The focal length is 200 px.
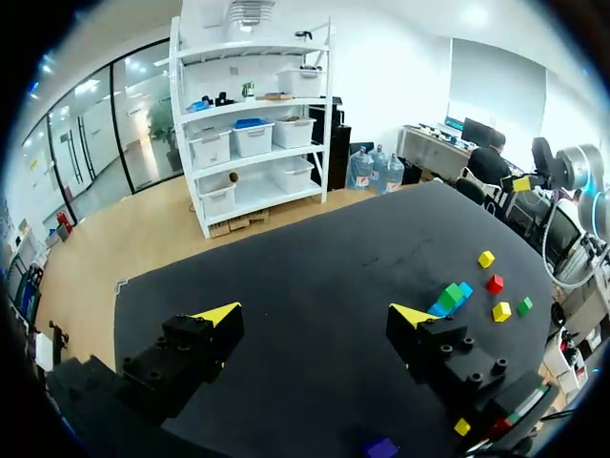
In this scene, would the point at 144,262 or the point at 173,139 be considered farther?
the point at 173,139

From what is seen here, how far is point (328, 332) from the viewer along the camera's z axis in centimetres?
27.3

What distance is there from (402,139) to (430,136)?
1.702 feet

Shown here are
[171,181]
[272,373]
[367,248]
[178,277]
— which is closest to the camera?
[272,373]

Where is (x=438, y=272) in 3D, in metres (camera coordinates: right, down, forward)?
(0.267, 0.084, 0.364)

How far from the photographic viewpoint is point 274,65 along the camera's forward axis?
1.306 metres

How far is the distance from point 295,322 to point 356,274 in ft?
0.478

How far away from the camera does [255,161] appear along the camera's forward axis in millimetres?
1340

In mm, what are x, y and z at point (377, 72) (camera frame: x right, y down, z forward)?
(749, -1894, 1705)

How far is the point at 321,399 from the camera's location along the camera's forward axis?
0.193 m

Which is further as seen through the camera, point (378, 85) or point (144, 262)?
point (378, 85)

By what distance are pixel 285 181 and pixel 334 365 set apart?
5.084 ft

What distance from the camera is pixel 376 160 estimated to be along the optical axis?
6.485 ft

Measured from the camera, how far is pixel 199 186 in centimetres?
139.1

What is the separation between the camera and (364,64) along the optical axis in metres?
1.602

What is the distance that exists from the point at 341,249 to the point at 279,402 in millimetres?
307

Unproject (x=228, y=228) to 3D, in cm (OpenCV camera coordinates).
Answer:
(-69.7, -3.9, 152.6)

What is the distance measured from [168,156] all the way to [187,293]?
2977mm

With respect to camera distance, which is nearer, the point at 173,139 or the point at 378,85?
the point at 378,85

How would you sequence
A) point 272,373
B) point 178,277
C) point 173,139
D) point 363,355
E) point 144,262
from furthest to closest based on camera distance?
point 173,139, point 144,262, point 178,277, point 363,355, point 272,373

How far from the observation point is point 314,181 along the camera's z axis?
6.395ft

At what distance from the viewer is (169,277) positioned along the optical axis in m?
0.323

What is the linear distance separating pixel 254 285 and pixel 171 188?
8.782 ft
